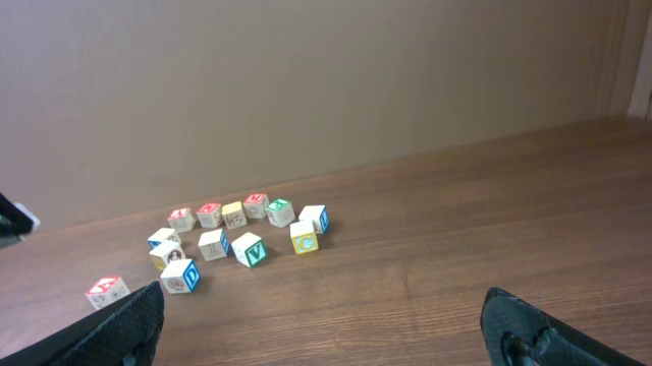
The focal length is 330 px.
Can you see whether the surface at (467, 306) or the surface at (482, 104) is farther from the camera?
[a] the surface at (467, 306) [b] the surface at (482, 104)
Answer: [b] the surface at (482, 104)
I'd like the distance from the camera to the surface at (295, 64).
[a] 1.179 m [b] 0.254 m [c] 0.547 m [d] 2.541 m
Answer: [c] 0.547 m
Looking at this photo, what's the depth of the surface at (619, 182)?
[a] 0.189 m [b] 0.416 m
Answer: [b] 0.416 m
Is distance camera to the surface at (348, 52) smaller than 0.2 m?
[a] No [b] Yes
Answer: [a] No
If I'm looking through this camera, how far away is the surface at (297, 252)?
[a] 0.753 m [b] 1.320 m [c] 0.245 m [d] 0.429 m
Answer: [d] 0.429 m
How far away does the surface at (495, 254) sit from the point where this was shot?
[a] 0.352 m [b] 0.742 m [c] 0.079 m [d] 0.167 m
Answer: [a] 0.352 m
